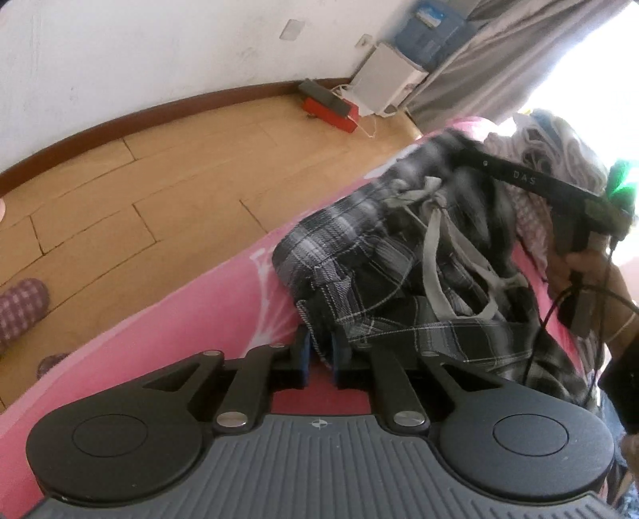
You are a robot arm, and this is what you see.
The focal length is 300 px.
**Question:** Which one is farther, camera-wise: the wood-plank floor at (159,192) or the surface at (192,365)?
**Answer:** the wood-plank floor at (159,192)

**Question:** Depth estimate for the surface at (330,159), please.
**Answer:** 105.2cm

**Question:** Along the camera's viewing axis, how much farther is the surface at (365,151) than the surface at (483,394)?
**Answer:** 111.9cm

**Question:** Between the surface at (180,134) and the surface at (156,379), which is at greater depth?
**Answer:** the surface at (180,134)

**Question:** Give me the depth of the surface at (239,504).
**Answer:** 3.7cm

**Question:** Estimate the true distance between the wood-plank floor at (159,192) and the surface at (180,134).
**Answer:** 23.2cm

